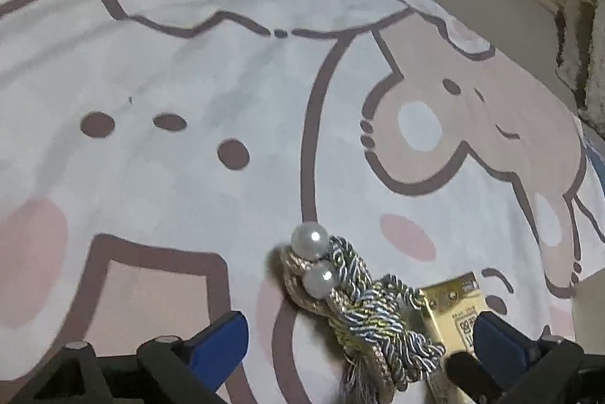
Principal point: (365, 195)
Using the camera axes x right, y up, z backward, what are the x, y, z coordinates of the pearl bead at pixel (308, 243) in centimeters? (-2.5, -1.0, -19.1)
